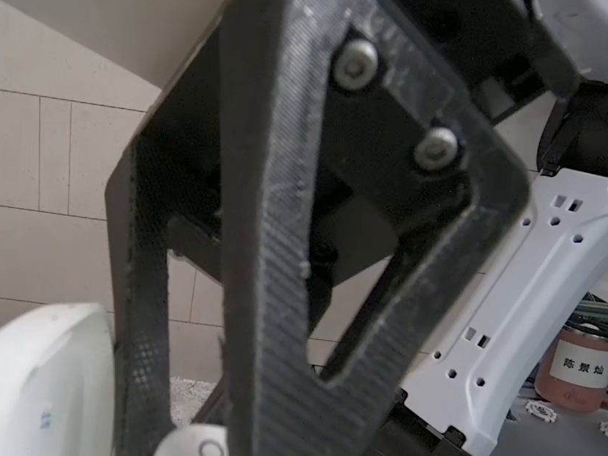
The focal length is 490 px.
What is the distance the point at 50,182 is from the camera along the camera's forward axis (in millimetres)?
577

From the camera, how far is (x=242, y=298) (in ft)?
0.23

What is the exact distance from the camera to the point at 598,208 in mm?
365

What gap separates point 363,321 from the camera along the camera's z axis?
3.34 inches

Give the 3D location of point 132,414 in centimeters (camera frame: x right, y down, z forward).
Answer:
(-3.1, 3.2, 8.2)

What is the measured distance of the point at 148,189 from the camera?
0.11 m

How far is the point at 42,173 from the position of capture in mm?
572

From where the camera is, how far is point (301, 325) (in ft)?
0.23

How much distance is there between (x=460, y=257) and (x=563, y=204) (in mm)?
312

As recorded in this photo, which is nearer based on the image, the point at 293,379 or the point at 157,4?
the point at 293,379

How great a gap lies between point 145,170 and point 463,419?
0.988ft

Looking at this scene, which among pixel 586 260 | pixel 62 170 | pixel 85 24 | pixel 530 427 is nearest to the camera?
pixel 85 24

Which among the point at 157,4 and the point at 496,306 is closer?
the point at 157,4

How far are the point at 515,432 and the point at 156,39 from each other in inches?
27.58

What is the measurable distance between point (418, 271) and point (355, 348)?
1.9 centimetres

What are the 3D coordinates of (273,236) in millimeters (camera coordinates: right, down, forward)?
(-5, 1, 72)

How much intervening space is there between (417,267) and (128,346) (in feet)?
0.18

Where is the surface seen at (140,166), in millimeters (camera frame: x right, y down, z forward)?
(-40, -13, 114)

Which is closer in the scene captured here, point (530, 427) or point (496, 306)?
point (496, 306)

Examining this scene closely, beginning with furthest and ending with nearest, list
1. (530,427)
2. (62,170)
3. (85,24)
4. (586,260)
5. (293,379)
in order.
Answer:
(530,427) > (62,170) > (586,260) > (85,24) > (293,379)

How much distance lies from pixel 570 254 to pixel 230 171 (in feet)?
1.10

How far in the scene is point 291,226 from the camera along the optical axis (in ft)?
0.24

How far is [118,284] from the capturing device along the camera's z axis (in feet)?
0.33
